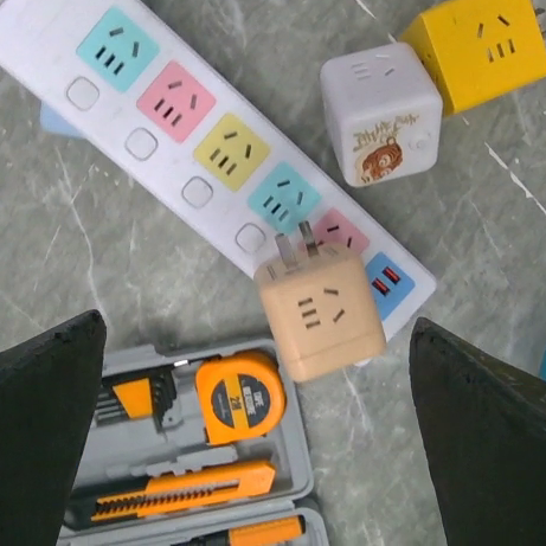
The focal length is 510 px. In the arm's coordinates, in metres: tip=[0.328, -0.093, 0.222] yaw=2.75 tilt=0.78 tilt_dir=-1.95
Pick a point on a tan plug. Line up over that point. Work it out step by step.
Tan plug: at (312, 280)
Where the gripper would land: (270, 270)
Offset right in the image: about 0.022 m
Offset up in the image: about -0.002 m
Image right, in the arm's axes = (cos(yaw), sin(yaw)) = (cos(2.75), sin(2.75)) = (-0.924, 0.382)
Image up, in the arm's axes = (-sin(yaw), cos(yaw)) = (-0.382, -0.924)
Move = offset right * image right + offset up * image up = 0.022 * (-0.924, 0.382) + (-0.002) * (-0.382, -0.924) = (-0.020, 0.010) m
Goal = tip + move = (0.328, -0.093) + (-0.020, 0.010) = (0.308, -0.083) m
Distance to move = sqrt((-0.020)^2 + 0.010^2) = 0.022 m
Lined up before moving (within 0.02 m)? 0.022 >= 0.02, so no
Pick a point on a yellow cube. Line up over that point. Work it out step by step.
Yellow cube: at (476, 42)
Where the gripper would land: (270, 270)
Offset right in the image: about 0.112 m
Offset up in the image: about 0.126 m
Image right, in the arm's axes = (cos(yaw), sin(yaw)) = (cos(2.75), sin(2.75)) = (-0.924, 0.382)
Image up, in the arm's axes = (-sin(yaw), cos(yaw)) = (-0.382, -0.924)
Move = offset right * image right + offset up * image up = 0.112 * (-0.924, 0.382) + 0.126 * (-0.382, -0.924) = (-0.152, -0.074) m
Goal = tip + move = (0.328, -0.093) + (-0.152, -0.074) = (0.176, -0.167) m
Distance to move = sqrt((-0.152)^2 + (-0.074)^2) = 0.169 m
Lined up before moving (within 0.02 m)? 0.169 >= 0.02, so no
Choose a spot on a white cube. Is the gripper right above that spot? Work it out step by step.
White cube: at (378, 89)
Where the gripper would land: (270, 270)
Offset right in the image: about 0.058 m
Offset up in the image: about 0.099 m
Image right, in the arm's axes = (cos(yaw), sin(yaw)) = (cos(2.75), sin(2.75)) = (-0.924, 0.382)
Image up, in the arm's axes = (-sin(yaw), cos(yaw)) = (-0.382, -0.924)
Move = offset right * image right + offset up * image up = 0.058 * (-0.924, 0.382) + 0.099 * (-0.382, -0.924) = (-0.091, -0.069) m
Goal = tip + move = (0.328, -0.093) + (-0.091, -0.069) = (0.237, -0.162) m
Distance to move = sqrt((-0.091)^2 + (-0.069)^2) = 0.114 m
Lined up (within 0.02 m)? 0.114 >= 0.02, so no
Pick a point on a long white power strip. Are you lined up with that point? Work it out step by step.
Long white power strip: at (71, 36)
Where the gripper would land: (270, 270)
Offset right in the image: about -0.110 m
Offset up in the image: about 0.128 m
Image right, in the arm's axes = (cos(yaw), sin(yaw)) = (cos(2.75), sin(2.75)) = (-0.924, 0.382)
Image up, in the arm's axes = (-sin(yaw), cos(yaw)) = (-0.382, -0.924)
Move = offset right * image right + offset up * image up = -0.110 * (-0.924, 0.382) + 0.128 * (-0.382, -0.924) = (0.053, -0.160) m
Goal = tip + move = (0.328, -0.093) + (0.053, -0.160) = (0.381, -0.253) m
Distance to move = sqrt(0.053^2 + (-0.160)^2) = 0.169 m
Lined up (within 0.02 m)? 0.169 >= 0.02, so no
